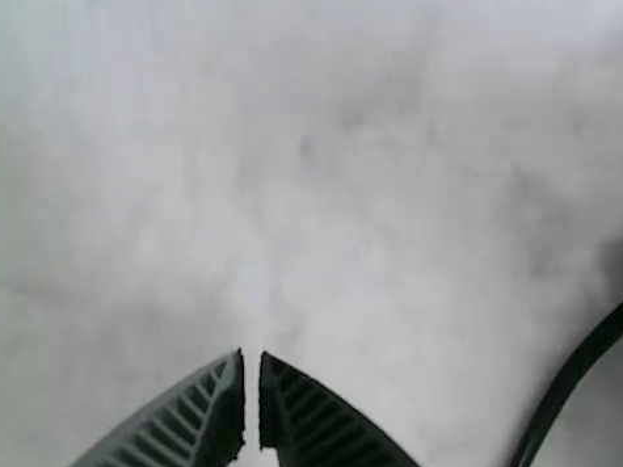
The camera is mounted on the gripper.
- camera depth of the surface at [443, 352]: 15 cm
- depth at the surface at [525, 444]: 15 cm
- estimated depth of the surface at [53, 461]: 16 cm
- lens-to-surface at [84, 152] distance: 17 cm
- the surface at [113, 192] camera distance: 17 cm
- dist the surface at [603, 68] to the surface at [192, 57]: 11 cm
- range to the surface at [192, 57]: 17 cm
